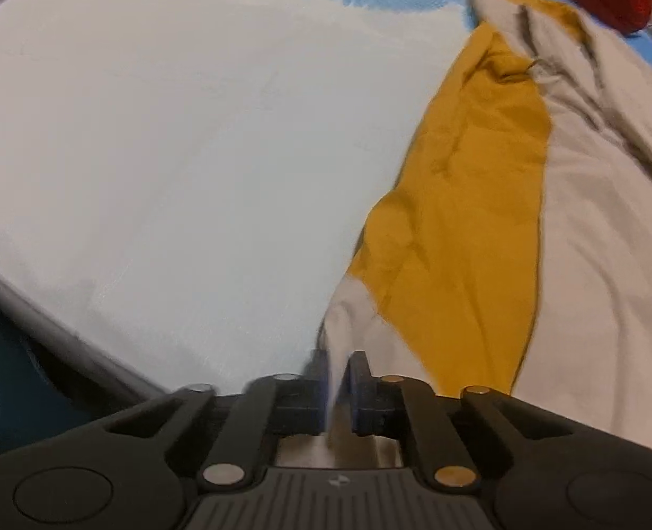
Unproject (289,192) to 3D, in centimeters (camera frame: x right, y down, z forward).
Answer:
(-2.1, -4.1, 22.0)

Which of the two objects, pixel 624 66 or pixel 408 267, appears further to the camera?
pixel 624 66

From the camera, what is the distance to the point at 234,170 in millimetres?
223

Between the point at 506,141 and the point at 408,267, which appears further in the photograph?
the point at 506,141

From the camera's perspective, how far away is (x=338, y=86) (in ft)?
0.902

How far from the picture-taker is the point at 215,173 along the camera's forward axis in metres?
0.220

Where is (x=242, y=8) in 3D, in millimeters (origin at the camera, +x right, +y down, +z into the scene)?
(-86, -256, 327)

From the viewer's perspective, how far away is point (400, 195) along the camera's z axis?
0.713ft

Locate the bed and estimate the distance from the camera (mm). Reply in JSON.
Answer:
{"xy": [141, 133], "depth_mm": 229}

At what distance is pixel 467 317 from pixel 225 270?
12.7cm

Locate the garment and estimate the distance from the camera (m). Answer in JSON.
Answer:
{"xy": [608, 292], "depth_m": 0.213}

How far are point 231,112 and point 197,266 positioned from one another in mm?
117

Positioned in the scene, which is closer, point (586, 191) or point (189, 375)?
point (189, 375)

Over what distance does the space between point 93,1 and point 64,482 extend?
0.507 meters

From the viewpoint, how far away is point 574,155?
279 mm

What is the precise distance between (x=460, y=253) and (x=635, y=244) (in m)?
0.175

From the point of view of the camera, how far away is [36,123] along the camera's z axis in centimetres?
22.5

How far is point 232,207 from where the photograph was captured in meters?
0.210

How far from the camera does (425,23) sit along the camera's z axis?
36.6 centimetres
